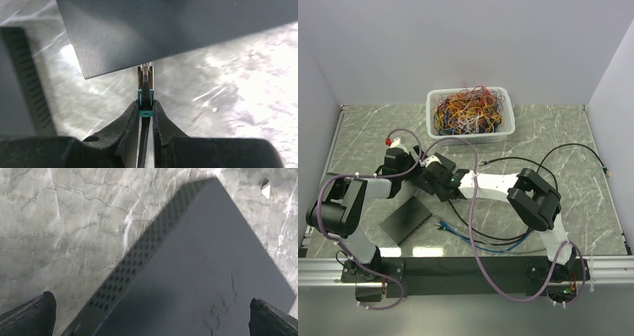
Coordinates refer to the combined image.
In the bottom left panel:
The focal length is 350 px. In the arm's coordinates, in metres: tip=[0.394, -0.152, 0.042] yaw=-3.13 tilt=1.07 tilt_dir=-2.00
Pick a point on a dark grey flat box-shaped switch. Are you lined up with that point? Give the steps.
Dark grey flat box-shaped switch: pixel (192, 252)
Spot straight below the gripper: (142, 303)
Gap right in the picture ~ 0.030 m
Gap up in the picture ~ 0.025 m
Picture right, in the arm's axes = (cos(yaw), sin(yaw)) = (cos(-3.13), sin(-3.13)) = (-1.000, -0.012)
Picture up, in the arm's axes = (-sin(yaw), cos(yaw)) = (0.012, -1.000)
Move = gap right * picture right + gap up * picture up = 0.030 * (-1.000, -0.012) + 0.025 * (0.012, -1.000) = (-0.030, -0.025) m
Goal = tip + move = (0.394, -0.152) + (-0.030, -0.025) = (0.364, -0.177) m
Distance to move = sqrt((-0.030)**2 + (-0.025)**2) = 0.039 m
Lined up (within 0.02 m)? 0.039 >= 0.02, so no
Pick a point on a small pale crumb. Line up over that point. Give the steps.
Small pale crumb: pixel (265, 187)
Spot straight below the gripper: (142, 303)
Gap right in the picture ~ 0.113 m
Gap up in the picture ~ 0.073 m
Picture right, in the arm's axes = (cos(yaw), sin(yaw)) = (cos(-3.13), sin(-3.13)) = (-1.000, -0.012)
Picture up, in the arm's axes = (-sin(yaw), cos(yaw)) = (0.012, -1.000)
Move = gap right * picture right + gap up * picture up = 0.113 * (-1.000, -0.012) + 0.073 * (0.012, -1.000) = (-0.112, -0.074) m
Goal = tip + move = (0.394, -0.152) + (-0.112, -0.074) = (0.282, -0.226) m
Distance to move = sqrt((-0.112)**2 + (-0.074)**2) = 0.134 m
Lined up before moving (within 0.02 m)? 0.134 >= 0.02, so no
